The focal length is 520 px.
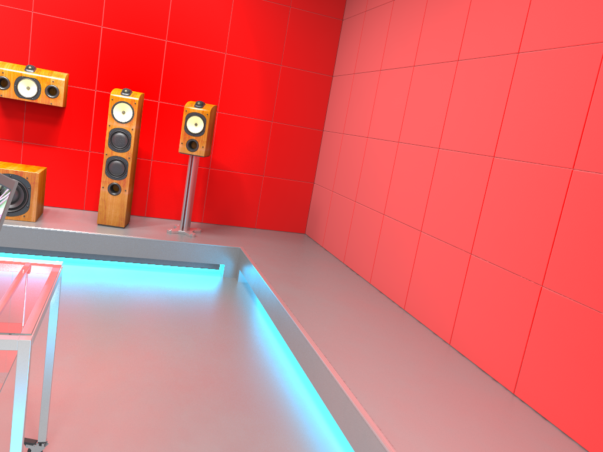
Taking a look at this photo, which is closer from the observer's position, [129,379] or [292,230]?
[129,379]

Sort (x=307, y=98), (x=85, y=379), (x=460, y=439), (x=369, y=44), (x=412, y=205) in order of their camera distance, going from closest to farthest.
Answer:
(x=460, y=439), (x=85, y=379), (x=412, y=205), (x=369, y=44), (x=307, y=98)

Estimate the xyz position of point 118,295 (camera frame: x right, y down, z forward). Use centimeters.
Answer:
(-117, 44, 333)

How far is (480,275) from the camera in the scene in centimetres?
258

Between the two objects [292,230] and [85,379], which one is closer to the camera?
[85,379]

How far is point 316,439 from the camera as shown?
2.14m

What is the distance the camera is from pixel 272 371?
266 centimetres

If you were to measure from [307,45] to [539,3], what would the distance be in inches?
101

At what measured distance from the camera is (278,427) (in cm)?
217

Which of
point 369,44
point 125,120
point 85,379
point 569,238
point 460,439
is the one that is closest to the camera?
point 460,439

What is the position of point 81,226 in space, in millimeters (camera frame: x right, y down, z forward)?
(-1627, 7, 3862)

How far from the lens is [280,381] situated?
2575 millimetres

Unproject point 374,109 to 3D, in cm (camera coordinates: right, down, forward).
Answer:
(55, -87, 390)

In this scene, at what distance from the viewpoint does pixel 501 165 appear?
8.27 feet

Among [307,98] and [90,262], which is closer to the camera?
[90,262]

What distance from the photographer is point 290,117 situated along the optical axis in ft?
15.7

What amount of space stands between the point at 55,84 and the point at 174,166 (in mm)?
1114

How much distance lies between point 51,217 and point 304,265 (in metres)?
1.96

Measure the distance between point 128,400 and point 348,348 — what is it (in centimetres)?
101

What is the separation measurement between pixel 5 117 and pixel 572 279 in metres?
4.10

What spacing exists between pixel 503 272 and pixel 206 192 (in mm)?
2945

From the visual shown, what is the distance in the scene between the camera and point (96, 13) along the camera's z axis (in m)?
4.12

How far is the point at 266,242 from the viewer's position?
4426 millimetres
